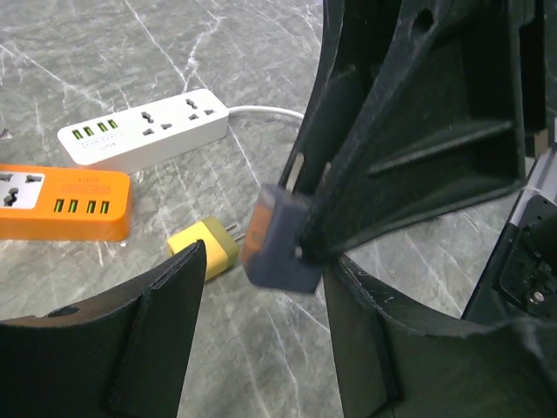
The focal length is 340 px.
Would a small move of the gripper to the camera's left take it farther from the white power strip at column 130, row 139? -> no
Does a tool sliding straight from the white power strip at column 130, row 139 to the yellow adapter at column 223, row 248 move toward the image's left edge? -> no
Suppose the orange power strip at column 49, row 202 gets carried past the yellow adapter at column 223, row 248 to its far side. Would it go right or left across the image? -> right
Does a band rising from the image's bottom edge touch the white power strip at column 130, row 139 before it touches the orange power strip at column 49, row 202? -> no
Want the orange power strip at column 49, row 202 farther from the image centre? Push it from which side, right or left? -> right
